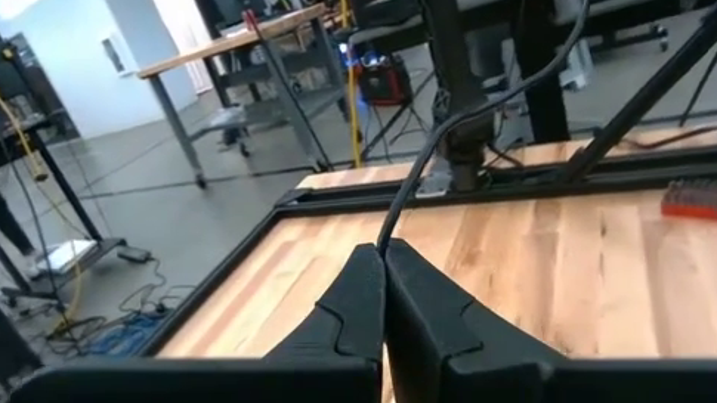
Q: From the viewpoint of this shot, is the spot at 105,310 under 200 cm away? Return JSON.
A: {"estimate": false}
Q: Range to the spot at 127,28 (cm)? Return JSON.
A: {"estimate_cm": 522.2}
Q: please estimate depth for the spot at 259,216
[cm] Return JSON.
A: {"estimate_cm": 282.1}
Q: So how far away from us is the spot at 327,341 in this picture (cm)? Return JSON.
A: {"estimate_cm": 6.3}
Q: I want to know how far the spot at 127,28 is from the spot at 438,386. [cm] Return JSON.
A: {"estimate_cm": 612.2}
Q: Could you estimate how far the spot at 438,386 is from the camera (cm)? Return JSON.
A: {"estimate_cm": 6.7}
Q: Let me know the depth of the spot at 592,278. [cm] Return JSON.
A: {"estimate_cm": 52.8}
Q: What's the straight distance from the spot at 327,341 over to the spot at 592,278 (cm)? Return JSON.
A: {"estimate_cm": 53.4}
